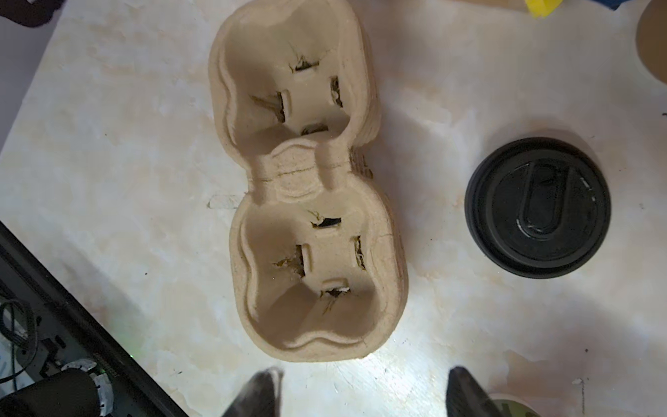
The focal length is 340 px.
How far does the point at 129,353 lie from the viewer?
35.1 cm

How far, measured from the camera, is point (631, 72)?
0.209 meters

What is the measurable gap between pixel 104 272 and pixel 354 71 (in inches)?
12.67

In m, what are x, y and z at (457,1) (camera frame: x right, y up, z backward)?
(0.096, 0.149, -0.245)

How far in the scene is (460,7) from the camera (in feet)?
0.801

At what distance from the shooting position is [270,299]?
23.0cm

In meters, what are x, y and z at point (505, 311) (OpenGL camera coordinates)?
(0.127, -0.070, -0.239)

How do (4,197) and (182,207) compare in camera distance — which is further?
(4,197)

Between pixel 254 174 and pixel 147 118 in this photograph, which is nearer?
pixel 254 174

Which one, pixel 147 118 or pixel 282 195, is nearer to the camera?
pixel 282 195

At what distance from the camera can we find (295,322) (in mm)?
227

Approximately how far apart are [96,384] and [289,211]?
0.859 ft

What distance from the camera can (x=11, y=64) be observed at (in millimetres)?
428

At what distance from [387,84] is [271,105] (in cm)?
9.2

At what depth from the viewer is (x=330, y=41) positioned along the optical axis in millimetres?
219

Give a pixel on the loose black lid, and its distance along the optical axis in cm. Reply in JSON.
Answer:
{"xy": [537, 207], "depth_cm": 20.7}

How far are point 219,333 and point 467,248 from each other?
22.9 cm

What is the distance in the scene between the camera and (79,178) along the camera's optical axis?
37.0 centimetres
